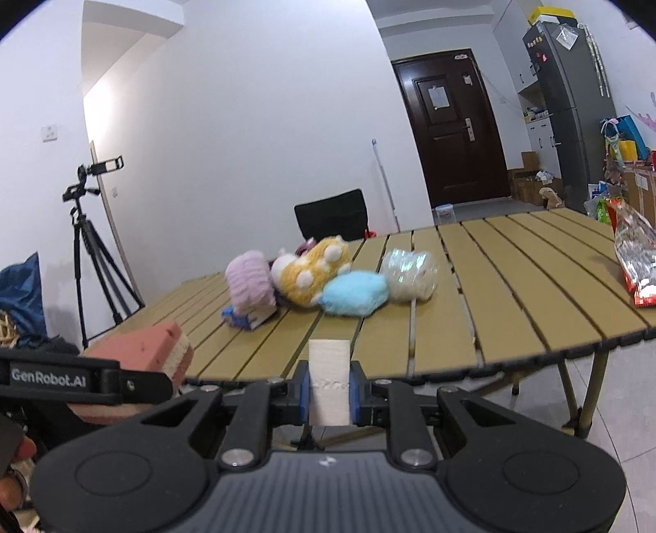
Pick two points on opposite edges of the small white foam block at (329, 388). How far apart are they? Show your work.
Actual size ≈ 3.8 cm
Opposite edges: (329, 339), (330, 426)
Size in the image = √((330 − 329)² + (426 − 339)²) = 87 px
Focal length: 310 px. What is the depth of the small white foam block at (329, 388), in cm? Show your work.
Distance = focal length × actual size ÷ size in the image = 310 × 3.8 ÷ 87 = 13.5 cm
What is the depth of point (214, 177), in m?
2.00
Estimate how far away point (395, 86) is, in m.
1.49
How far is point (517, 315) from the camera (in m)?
0.25
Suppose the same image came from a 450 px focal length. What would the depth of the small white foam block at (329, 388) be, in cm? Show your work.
Distance = focal length × actual size ÷ size in the image = 450 × 3.8 ÷ 87 = 19.7 cm
